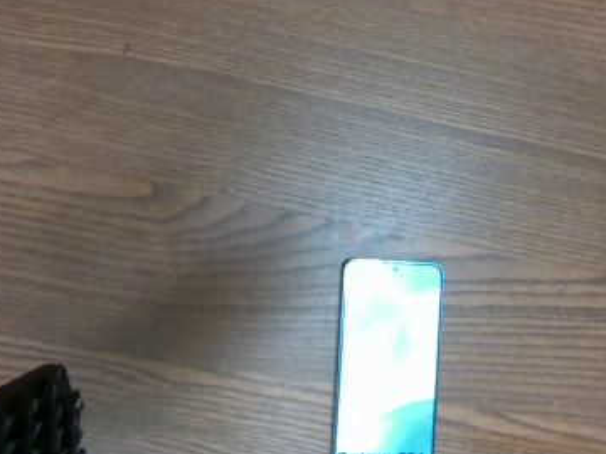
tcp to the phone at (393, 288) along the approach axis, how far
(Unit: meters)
Around 0.264m
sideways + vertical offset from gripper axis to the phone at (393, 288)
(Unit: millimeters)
Right: 39mm, down: 161mm
